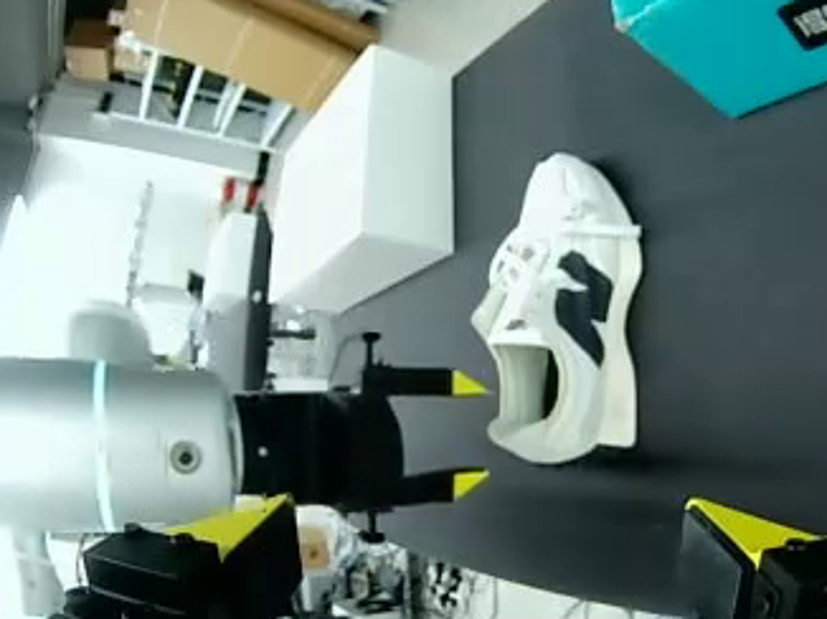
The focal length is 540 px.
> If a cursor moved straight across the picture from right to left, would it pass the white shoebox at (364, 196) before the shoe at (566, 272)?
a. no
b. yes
a
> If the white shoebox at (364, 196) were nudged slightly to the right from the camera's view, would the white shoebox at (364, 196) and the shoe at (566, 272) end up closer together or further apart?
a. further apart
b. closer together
b
